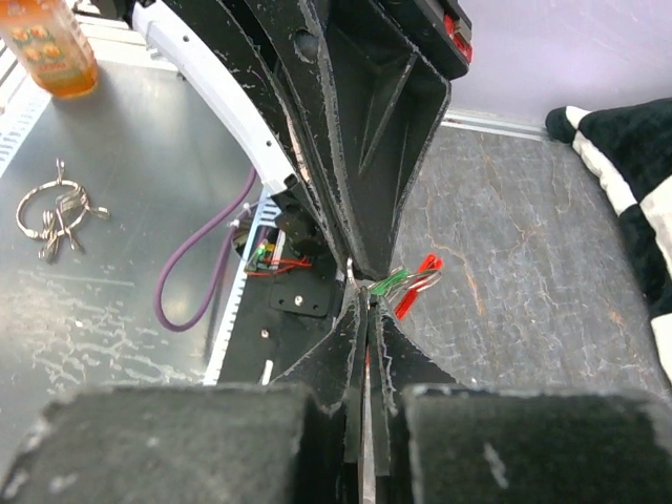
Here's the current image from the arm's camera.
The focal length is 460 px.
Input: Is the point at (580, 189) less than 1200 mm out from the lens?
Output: Yes.
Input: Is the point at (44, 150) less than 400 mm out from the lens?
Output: No.
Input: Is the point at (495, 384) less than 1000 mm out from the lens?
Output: Yes.
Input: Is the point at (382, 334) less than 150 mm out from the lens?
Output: Yes.
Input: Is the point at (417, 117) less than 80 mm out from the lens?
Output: No.
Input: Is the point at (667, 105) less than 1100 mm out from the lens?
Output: Yes.
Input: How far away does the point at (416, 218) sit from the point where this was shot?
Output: 593 mm.
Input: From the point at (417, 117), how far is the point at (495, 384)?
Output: 406 mm.
